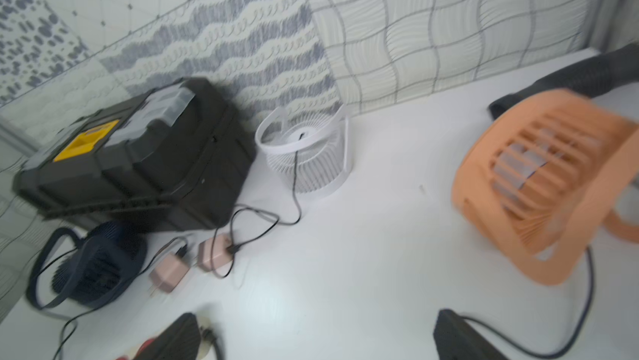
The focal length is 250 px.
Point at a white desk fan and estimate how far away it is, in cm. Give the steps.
Position in the image: (314, 134)
Edge pixels: (265, 153), (349, 151)
Apparent span = sqrt((349 - 265)^2 + (153 - 151)^2) = 84 px
Actual span ≈ 12.8 cm
Depth = focal length * actual span / apparent span = 250 * 12.8 / 84 = 38.1 cm
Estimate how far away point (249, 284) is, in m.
0.357
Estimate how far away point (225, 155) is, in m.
0.455
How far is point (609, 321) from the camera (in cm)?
20.5
